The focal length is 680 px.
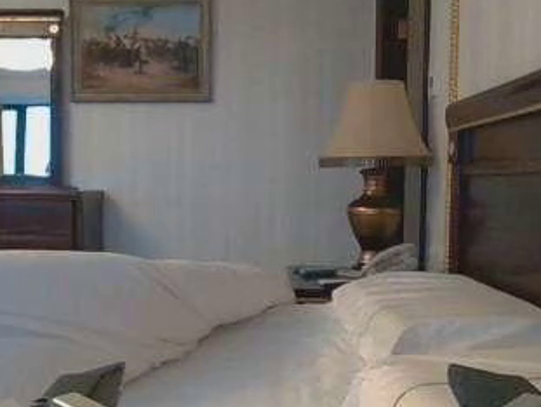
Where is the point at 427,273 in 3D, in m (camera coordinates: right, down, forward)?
(0.427, 0.195, 1.876)

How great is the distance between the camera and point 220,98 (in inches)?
152.12

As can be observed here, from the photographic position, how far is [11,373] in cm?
89.5

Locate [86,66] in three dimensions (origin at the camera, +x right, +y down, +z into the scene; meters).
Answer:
(-1.042, -0.768, 3.835)

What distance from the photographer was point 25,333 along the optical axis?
38.04 inches

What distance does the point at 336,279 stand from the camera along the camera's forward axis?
233.8 centimetres

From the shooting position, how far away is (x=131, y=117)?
12.649 feet

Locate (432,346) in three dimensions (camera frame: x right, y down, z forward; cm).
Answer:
(29.7, 26.6, 125.7)

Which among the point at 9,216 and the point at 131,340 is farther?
the point at 9,216

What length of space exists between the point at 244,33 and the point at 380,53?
0.763m

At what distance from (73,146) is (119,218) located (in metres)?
0.478

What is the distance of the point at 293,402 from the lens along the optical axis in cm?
112.2

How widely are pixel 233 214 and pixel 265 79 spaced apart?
0.787 m

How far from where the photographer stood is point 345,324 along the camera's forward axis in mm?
1675

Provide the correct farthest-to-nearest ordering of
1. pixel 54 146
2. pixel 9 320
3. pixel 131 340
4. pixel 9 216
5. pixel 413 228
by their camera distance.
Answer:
1. pixel 54 146
2. pixel 9 216
3. pixel 413 228
4. pixel 131 340
5. pixel 9 320

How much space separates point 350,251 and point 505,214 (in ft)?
7.148

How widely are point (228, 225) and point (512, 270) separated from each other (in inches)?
92.72

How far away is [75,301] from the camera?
1.078 metres

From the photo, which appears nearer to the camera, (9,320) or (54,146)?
(9,320)

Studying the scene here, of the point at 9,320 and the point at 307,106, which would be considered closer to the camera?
the point at 9,320

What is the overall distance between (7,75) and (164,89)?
0.879 meters

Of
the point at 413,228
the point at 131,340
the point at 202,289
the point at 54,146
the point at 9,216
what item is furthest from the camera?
the point at 54,146

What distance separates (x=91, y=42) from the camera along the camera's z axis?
383.1cm
